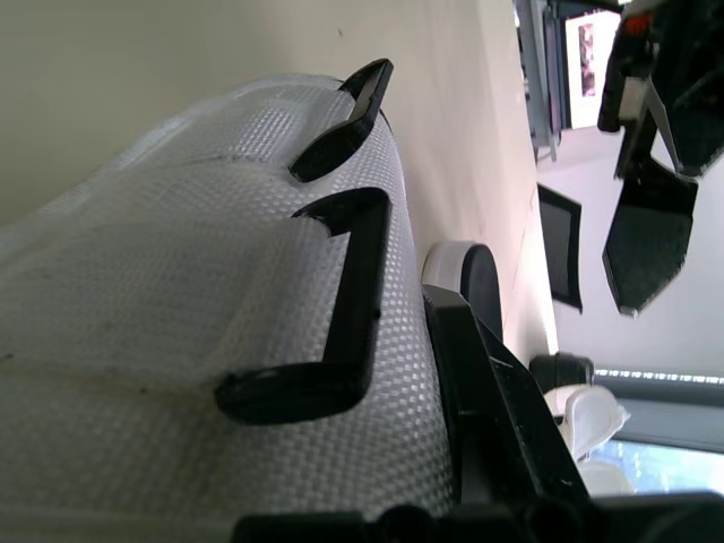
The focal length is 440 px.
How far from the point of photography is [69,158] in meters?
0.086

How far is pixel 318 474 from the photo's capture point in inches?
2.46

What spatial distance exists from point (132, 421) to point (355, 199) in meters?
0.046

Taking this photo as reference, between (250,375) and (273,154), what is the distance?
4.2 cm

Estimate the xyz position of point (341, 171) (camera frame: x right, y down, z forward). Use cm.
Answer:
(-0.4, -1.9, 8.0)

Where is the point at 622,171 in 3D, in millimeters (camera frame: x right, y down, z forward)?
(117, -48, 197)

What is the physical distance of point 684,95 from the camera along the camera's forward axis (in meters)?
0.141

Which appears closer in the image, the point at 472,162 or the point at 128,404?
the point at 128,404

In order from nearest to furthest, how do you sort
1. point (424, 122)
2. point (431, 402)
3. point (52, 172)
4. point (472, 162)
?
1. point (431, 402)
2. point (52, 172)
3. point (424, 122)
4. point (472, 162)

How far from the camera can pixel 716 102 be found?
13.8 cm

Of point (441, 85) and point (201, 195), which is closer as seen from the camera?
point (201, 195)

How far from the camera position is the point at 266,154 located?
82 millimetres

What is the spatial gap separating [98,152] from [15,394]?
0.052 meters

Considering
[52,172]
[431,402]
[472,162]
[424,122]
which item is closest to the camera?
[431,402]

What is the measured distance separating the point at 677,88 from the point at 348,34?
0.123 m

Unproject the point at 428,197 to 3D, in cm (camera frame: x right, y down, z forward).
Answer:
(3.7, -4.7, 26.1)

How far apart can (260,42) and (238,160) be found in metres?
0.073

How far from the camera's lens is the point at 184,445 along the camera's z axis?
0.198ft

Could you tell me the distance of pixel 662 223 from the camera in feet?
0.602

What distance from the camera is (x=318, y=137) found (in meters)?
0.086

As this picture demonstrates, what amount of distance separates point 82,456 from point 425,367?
0.156ft

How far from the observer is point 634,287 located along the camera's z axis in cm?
17.0

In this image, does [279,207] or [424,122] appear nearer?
[279,207]
